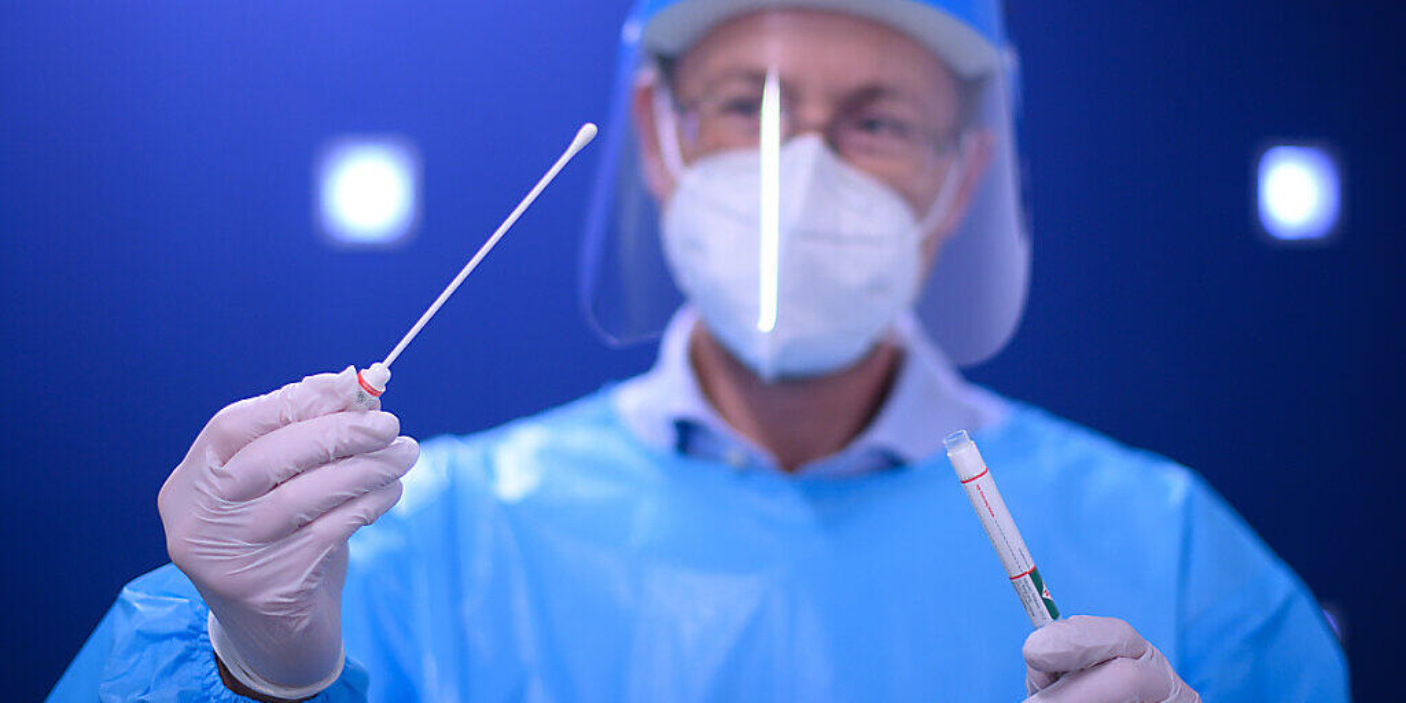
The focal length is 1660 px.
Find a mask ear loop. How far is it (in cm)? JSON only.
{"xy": [666, 127], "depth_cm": 85.8}
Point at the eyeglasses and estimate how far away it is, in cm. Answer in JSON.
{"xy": [840, 125], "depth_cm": 81.0}
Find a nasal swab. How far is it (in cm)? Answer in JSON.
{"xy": [383, 367], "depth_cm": 66.0}
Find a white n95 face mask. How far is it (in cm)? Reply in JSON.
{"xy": [806, 256], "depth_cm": 79.3}
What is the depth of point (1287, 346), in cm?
89.7
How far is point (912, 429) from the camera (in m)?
0.85
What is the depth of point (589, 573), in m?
0.80
